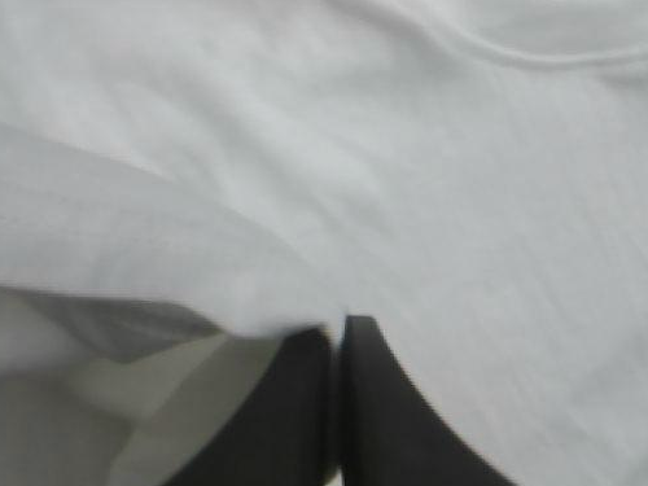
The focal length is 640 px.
What's the distance to the spot at (x=235, y=68) from the camera position, in cm?
=> approx. 17.7 centimeters
How far apart are the spot at (x=235, y=68) and the T-shirt at (x=507, y=239) in real space, point to point, in cm?
=> approx. 9.7 centimeters
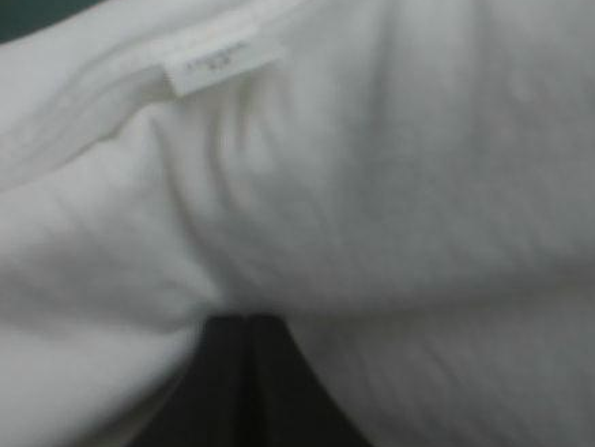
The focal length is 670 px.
What's the distance to the spot at (x=475, y=370) from the camera position, in cm?
=> approx. 12.0 centimeters
How far apart are the small label at (x=221, y=63) and the spot at (x=119, y=150) in real space, point to point, in cm?
=> approx. 2.3 centimeters
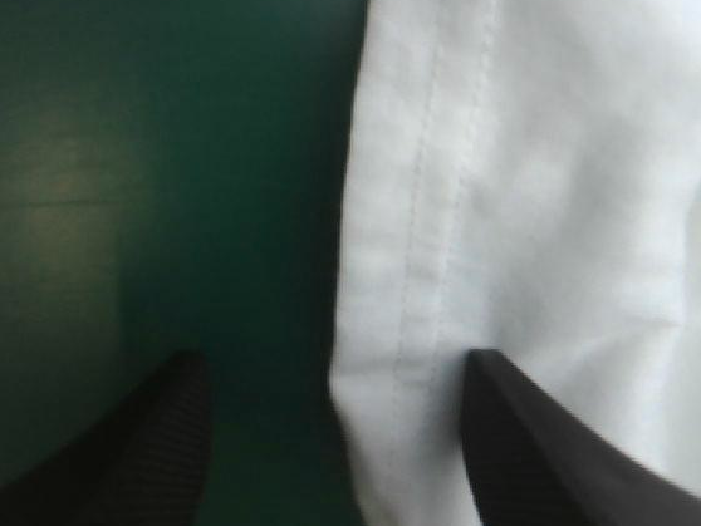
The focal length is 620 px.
What's the distance to the spot at (x=285, y=227) from the camera position, in cm?
=> approx. 12.3 centimeters
How far apart are the spot at (x=14, y=468) and the T-shirt at (x=529, y=212) in real space, point to point, in cm?
=> approx. 12.2 centimeters
